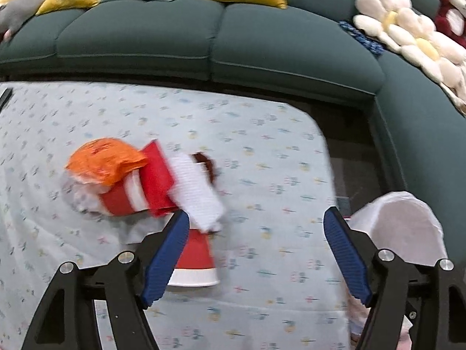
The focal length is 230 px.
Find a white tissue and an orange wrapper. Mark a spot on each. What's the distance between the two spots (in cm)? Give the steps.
White tissue: pixel (199, 194), depth ≈ 26.2 cm
Orange wrapper: pixel (106, 161), depth ≈ 22.5 cm
Offset in the image plane ≈ 11.4 cm
Depth offset = 26.2 - 22.5 = 3.7 cm
Distance = sqrt(offset in the image plane^2 + depth offset^2) = sqrt(11.4^2 + 3.7^2) = 12.0 cm
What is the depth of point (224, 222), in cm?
29.9
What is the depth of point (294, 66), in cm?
76.1
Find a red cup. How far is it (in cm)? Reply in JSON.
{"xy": [195, 260], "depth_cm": 23.1}
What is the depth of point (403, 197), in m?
0.35
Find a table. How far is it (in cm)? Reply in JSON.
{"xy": [273, 139], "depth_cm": 40.2}
